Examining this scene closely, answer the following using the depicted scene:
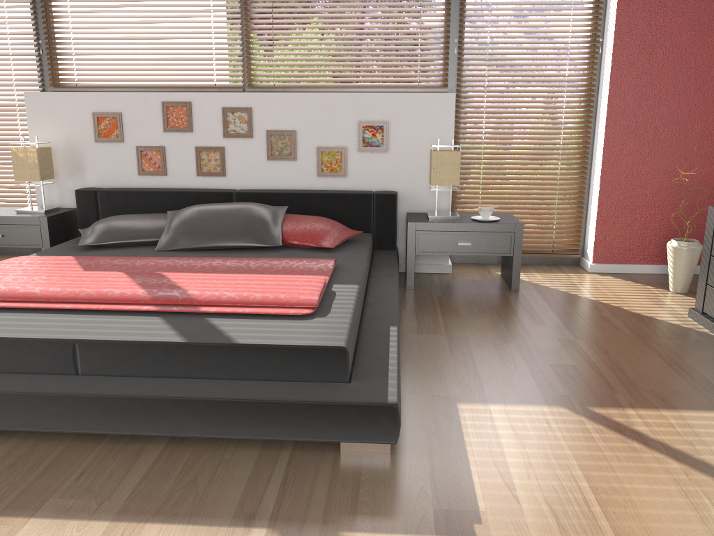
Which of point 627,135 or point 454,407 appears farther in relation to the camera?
point 627,135

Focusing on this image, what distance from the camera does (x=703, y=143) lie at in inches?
161

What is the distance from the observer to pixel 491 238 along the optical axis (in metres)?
3.77

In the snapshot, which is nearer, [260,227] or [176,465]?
[176,465]

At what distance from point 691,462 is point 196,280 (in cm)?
195

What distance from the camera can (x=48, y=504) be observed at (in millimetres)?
1704

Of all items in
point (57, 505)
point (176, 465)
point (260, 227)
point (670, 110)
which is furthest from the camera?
point (670, 110)

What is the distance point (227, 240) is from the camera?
11.3ft

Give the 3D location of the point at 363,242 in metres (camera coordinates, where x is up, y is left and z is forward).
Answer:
(0.15, -0.04, 3.73)

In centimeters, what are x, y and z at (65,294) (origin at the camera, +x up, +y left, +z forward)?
(-11, 115, 244)

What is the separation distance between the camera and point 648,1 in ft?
12.8

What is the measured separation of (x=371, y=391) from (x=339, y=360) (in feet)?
0.48

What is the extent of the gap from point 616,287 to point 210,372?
112 inches

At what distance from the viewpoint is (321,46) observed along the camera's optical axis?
427cm

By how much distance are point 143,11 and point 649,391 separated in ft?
12.9

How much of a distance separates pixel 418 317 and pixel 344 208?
105 centimetres

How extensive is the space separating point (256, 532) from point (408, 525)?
39 centimetres

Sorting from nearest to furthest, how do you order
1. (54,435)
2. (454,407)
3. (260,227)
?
(54,435), (454,407), (260,227)

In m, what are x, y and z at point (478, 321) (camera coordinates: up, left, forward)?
(-0.28, -0.64, 3.26)

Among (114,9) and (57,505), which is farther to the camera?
(114,9)

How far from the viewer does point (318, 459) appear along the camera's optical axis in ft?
6.34

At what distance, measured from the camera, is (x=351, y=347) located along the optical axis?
2.14m

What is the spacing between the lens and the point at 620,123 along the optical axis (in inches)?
161
